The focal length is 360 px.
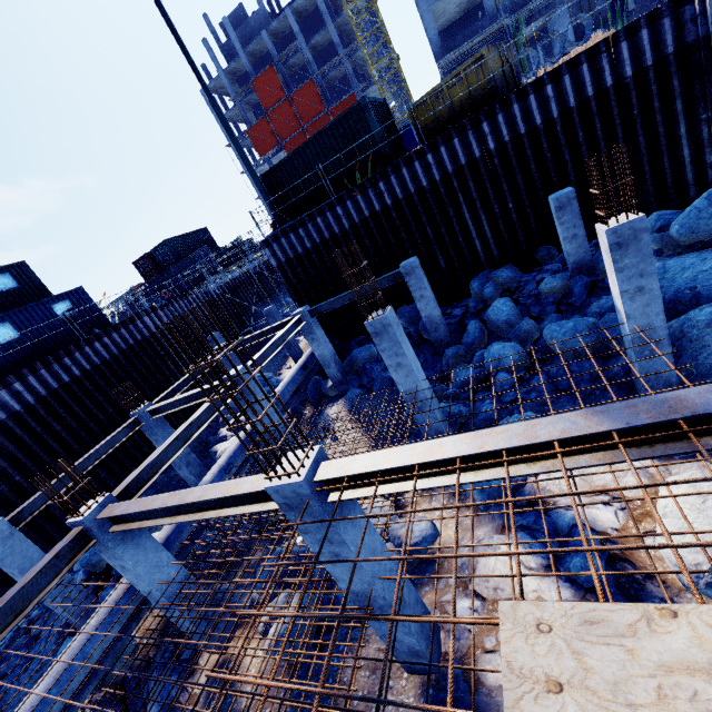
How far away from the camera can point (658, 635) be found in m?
1.75

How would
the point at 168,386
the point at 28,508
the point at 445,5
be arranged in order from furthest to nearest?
the point at 445,5
the point at 168,386
the point at 28,508

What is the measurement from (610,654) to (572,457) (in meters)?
1.78

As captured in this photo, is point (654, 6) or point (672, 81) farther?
point (654, 6)

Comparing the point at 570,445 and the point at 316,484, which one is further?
the point at 316,484

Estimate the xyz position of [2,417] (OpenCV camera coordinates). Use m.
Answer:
(-12.98, 2.27, 13.09)

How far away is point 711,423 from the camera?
2.83 metres

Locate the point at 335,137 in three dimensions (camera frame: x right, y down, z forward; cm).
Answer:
(-85, -898, 1462)

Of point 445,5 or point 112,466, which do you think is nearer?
point 112,466

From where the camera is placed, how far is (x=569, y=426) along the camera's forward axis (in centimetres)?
316

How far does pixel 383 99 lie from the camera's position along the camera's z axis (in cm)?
1517

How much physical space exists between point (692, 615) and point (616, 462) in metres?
1.48

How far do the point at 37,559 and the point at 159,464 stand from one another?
5028 mm

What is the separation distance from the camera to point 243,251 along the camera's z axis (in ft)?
143

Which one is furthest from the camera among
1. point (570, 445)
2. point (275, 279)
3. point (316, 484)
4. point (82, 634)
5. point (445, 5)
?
point (275, 279)

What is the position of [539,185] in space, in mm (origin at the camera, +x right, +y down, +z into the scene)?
(6422, -5992, 12492)

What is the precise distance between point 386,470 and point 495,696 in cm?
381

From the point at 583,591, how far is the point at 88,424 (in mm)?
18050

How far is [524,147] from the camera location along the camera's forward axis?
39.7 ft

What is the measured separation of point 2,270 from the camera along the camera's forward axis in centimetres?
1852

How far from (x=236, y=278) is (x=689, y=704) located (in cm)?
3453

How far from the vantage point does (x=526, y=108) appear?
11.7 m

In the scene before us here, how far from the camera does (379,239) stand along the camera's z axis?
14875mm
